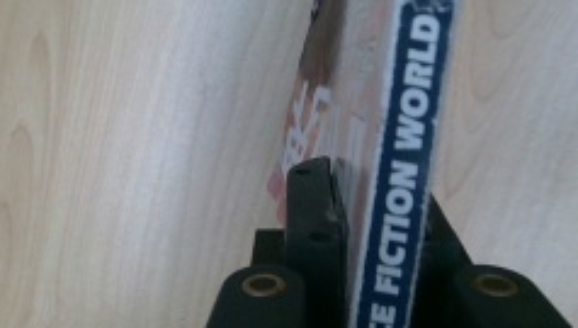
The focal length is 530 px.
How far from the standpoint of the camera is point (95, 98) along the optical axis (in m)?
0.275

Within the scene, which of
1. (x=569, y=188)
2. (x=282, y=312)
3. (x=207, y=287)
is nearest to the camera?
(x=282, y=312)

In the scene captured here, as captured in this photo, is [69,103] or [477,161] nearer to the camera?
[477,161]

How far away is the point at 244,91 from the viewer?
0.859ft

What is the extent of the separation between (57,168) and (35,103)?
3.7 cm

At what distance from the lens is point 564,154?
0.239 metres

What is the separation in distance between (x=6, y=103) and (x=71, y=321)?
0.403 feet

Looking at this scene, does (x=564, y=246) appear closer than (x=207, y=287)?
Yes

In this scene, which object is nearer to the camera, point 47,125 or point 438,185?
point 438,185

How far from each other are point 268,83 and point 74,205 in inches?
4.82

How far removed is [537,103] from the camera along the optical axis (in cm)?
23.9

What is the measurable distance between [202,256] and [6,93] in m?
0.137

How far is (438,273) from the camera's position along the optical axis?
7.8cm

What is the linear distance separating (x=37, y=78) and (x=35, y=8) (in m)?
0.037

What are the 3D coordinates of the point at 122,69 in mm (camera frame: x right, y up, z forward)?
(-85, 48, 272)

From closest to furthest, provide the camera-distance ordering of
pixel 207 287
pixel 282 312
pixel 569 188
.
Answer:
pixel 282 312
pixel 569 188
pixel 207 287

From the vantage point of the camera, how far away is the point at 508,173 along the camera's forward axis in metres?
0.243

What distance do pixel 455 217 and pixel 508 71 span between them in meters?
0.072

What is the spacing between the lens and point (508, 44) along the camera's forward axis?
24.0cm

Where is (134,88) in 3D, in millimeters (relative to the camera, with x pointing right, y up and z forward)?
(-79, 38, 271)

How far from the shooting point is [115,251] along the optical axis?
27.8 cm

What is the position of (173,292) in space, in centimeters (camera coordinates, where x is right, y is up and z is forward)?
(-6.0, -6.7, 27.4)

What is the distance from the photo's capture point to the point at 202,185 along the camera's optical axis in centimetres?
26.8
